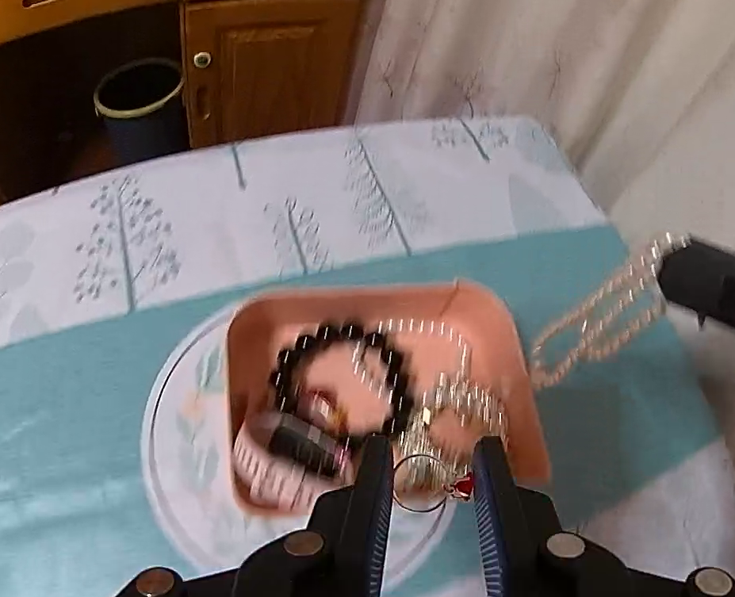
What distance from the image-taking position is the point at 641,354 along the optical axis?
364 millimetres

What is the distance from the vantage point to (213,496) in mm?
265

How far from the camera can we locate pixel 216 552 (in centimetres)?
24.9

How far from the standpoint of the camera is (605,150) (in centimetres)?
46.0

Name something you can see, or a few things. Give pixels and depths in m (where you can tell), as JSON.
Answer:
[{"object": "pearl necklace", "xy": [595, 320]}, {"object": "black bead bracelet", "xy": [342, 364]}, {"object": "thin ring", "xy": [421, 484]}, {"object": "tablecloth", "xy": [32, 427], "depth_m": 0.262}]

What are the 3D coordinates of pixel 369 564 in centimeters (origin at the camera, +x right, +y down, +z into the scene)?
(-0.1, 4.7, 7.7)

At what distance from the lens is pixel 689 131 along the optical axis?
0.323 meters

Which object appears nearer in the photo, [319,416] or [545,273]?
[319,416]

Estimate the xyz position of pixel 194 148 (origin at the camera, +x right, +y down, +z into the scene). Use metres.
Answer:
(-0.401, -0.343, 1.035)

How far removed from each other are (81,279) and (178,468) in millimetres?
159

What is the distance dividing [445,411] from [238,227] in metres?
0.203

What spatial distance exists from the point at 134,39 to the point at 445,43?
876 mm

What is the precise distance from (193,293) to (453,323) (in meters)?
0.185

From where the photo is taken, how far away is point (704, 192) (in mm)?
326

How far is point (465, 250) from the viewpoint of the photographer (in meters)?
0.383

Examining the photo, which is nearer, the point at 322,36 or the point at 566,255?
the point at 566,255

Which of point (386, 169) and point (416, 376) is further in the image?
point (386, 169)

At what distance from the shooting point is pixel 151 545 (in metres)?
0.244
